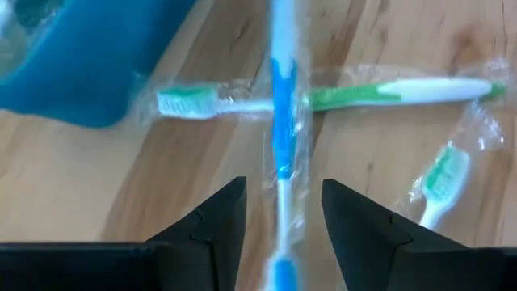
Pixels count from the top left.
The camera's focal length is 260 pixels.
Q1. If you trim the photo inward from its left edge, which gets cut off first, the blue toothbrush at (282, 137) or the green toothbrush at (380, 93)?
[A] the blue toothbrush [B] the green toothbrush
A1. A

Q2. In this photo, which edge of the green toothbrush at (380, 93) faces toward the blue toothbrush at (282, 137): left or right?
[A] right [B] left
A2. B

